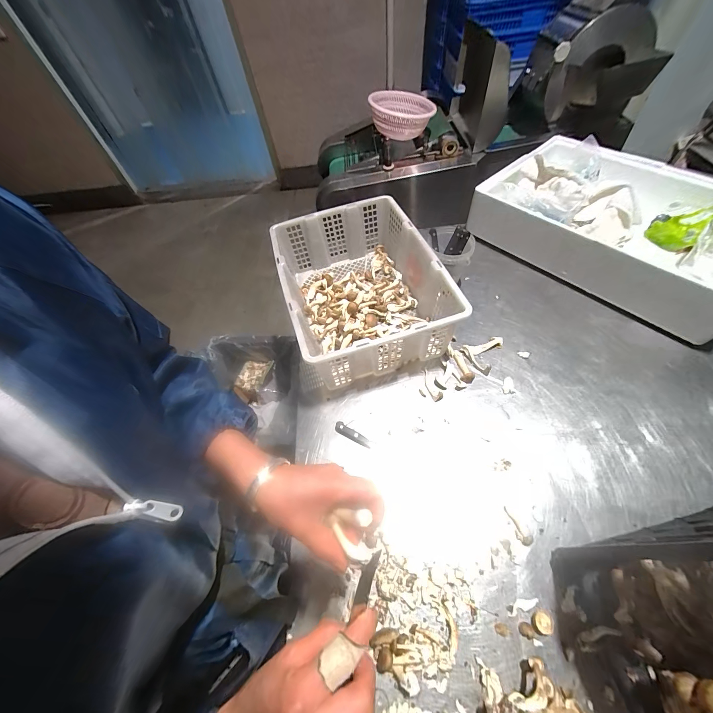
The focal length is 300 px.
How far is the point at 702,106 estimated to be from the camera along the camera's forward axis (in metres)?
1.645

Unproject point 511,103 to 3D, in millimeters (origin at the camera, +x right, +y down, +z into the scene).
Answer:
(936, -1528, 1813)

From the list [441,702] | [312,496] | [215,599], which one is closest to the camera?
[312,496]

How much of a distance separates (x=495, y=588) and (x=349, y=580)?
0.238 m

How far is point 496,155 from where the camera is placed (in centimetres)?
143.0

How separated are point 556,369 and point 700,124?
89.75 inches

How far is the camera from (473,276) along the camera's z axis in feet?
2.959

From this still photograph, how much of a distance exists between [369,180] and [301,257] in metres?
0.693

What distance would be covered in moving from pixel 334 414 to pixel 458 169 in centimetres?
124.8

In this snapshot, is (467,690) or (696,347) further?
(696,347)

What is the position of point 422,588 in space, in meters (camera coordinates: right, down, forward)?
(0.108, 0.380, 0.490)

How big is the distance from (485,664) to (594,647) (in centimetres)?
16.1

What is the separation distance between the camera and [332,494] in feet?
0.926

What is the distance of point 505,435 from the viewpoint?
0.624 m

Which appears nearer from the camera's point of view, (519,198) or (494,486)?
(494,486)

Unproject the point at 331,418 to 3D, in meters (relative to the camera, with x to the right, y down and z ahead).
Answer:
(-0.057, 0.139, 0.676)

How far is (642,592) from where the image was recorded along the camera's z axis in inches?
16.22

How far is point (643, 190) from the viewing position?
98.4 cm

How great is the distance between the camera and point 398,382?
0.709 m

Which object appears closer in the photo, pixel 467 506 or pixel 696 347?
pixel 467 506

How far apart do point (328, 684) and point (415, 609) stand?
32.2 cm

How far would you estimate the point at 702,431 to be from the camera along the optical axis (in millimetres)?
625

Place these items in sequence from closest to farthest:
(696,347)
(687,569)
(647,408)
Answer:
(687,569), (647,408), (696,347)
